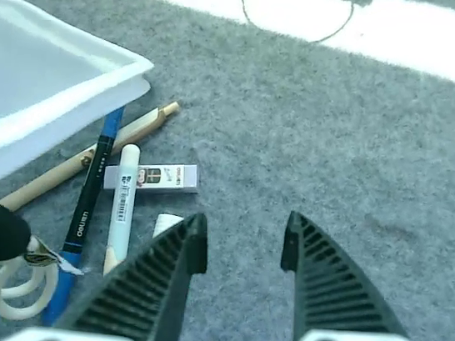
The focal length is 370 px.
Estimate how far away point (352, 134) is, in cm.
27.2
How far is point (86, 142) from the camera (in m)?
0.266
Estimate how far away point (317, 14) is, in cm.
31.3
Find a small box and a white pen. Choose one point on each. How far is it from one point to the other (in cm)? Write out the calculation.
Small box: at (156, 178), depth: about 24.2 cm
White pen: at (128, 166), depth: about 23.4 cm
Gap across the image: about 1.7 cm
Depth gap = 24.2 - 23.4 = 0.8 cm
Straight-line distance = sqrt(gap across the image^2 + depth gap^2) = sqrt(1.7^2 + 0.8^2) = 1.9 cm
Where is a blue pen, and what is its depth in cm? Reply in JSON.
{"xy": [72, 247], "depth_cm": 22.8}
